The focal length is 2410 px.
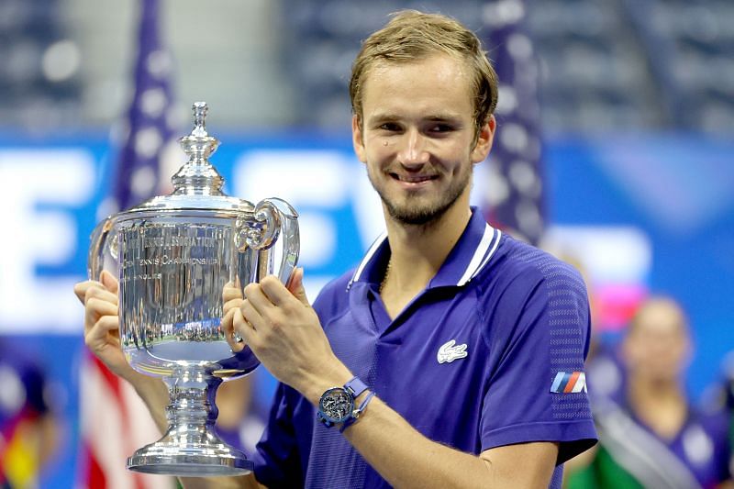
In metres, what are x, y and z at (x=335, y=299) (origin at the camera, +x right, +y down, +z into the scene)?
(-0.05, 0.09, 4.12)

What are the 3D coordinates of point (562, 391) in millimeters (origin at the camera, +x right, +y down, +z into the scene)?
(281, 211, 3457)

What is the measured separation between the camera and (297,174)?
1133 cm

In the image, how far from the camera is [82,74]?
18609 millimetres

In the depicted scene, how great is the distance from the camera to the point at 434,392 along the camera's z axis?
354 cm

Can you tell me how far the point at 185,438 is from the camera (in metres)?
3.72

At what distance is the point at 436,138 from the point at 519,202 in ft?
19.7

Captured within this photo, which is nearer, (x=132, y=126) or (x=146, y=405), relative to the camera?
(x=146, y=405)

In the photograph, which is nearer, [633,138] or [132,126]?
[132,126]

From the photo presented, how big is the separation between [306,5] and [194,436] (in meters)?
16.6

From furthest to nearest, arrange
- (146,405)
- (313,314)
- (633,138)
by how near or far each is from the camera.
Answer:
(633,138), (146,405), (313,314)

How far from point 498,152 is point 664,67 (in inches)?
360

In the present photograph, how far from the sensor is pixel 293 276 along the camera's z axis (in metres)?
3.47

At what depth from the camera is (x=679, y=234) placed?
11.4 metres

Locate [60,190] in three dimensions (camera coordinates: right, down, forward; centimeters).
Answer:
(-143, -25, 1125)

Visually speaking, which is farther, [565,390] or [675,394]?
[675,394]

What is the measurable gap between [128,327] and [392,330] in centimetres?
41

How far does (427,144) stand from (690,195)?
808 cm

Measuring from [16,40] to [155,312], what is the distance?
16.1 metres

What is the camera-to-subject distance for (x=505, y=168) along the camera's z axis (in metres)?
9.72

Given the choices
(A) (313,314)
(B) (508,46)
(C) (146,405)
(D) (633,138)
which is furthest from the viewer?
(D) (633,138)

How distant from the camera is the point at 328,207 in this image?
37.0 ft

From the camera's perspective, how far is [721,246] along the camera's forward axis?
11.3 metres
